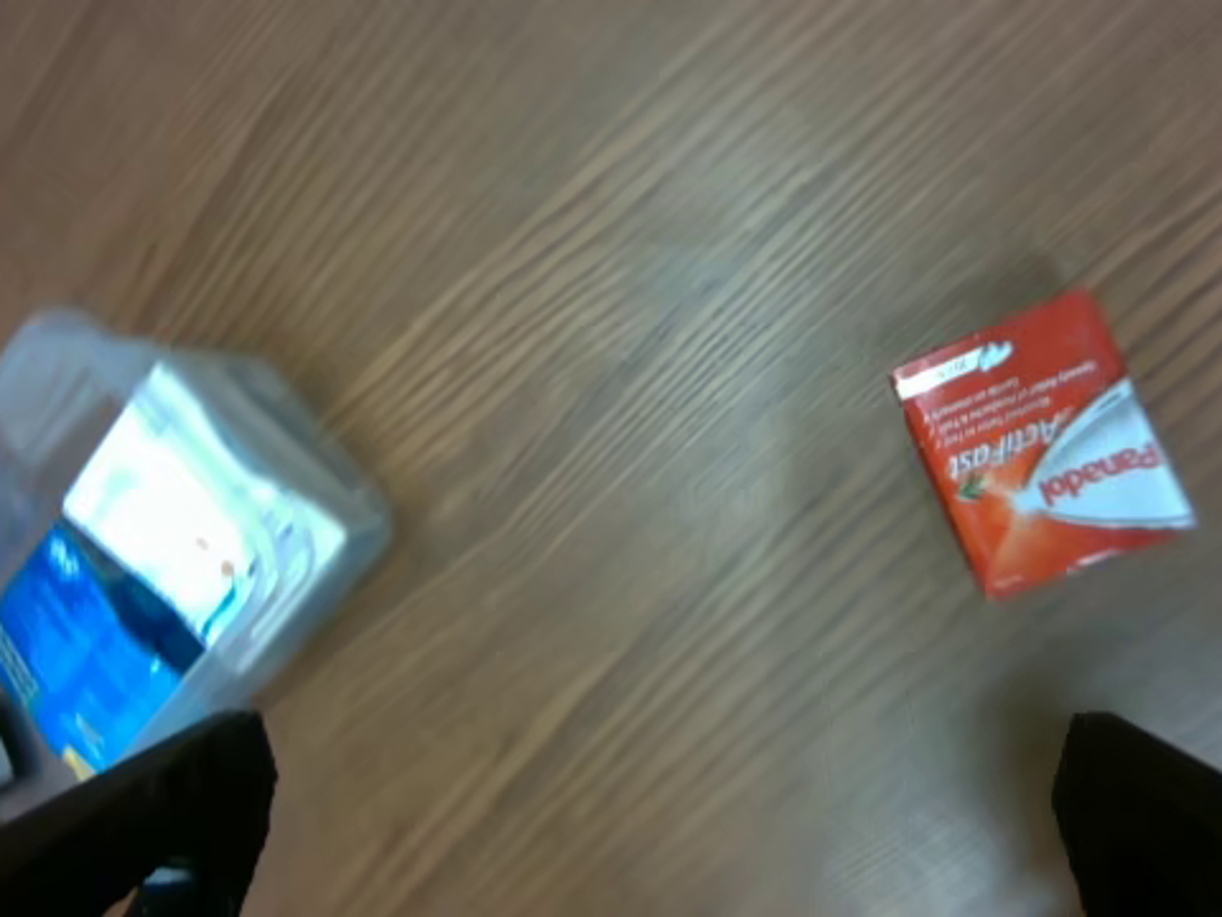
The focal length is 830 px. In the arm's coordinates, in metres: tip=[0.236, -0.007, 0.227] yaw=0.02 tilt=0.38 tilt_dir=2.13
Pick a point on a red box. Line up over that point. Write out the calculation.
Red box: pixel (1047, 462)
Going straight down, the gripper lands at: (775, 478)
Gap right in the image ≈ 0.092 m
Gap up in the image ≈ 0.013 m
Image right, in the arm's axes = (cos(yaw), sin(yaw)) = (cos(0.02), sin(0.02)) = (1.000, 0.020)
Image up, in the arm's axes = (-sin(yaw), cos(yaw)) = (-0.020, 1.000)
Move = gap right × image right + gap up × image up = 0.092 × (1.000, 0.020) + 0.013 × (-0.020, 1.000) = (0.092, 0.015) m
New position = tip + move = (0.236, -0.007) + (0.092, 0.015) = (0.328, 0.008) m
Length of the move = √(0.092² + 0.015²) = 0.093 m
Lined up to begin with (within 0.02 m)? 0.093 ≥ 0.02, so no
